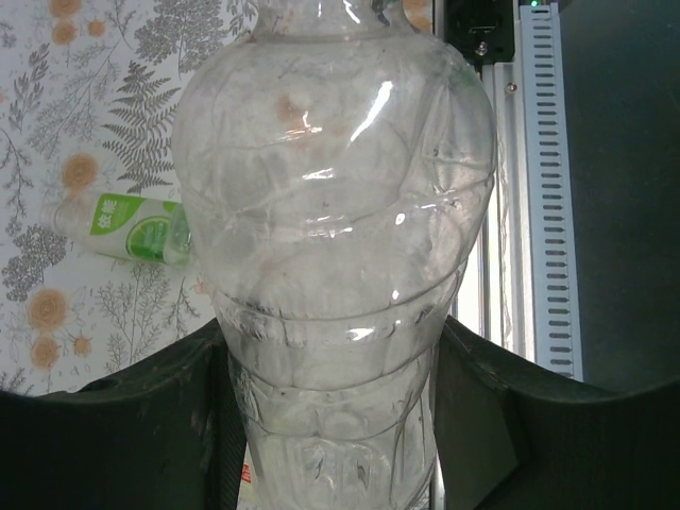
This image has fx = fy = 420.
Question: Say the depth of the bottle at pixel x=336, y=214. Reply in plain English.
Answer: The camera is 2.9 in from the bottle at pixel x=336, y=214.

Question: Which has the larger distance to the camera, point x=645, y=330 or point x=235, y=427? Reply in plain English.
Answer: I'd go with point x=645, y=330.

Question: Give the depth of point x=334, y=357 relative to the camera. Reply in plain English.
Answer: 3.2 in from the camera.

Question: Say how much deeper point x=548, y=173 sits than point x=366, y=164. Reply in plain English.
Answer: Something like 13.0 in.

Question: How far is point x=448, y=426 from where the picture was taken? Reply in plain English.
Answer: Looks like 3.9 in.

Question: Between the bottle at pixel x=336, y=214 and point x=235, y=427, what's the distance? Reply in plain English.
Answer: Somewhere around 2.7 in.

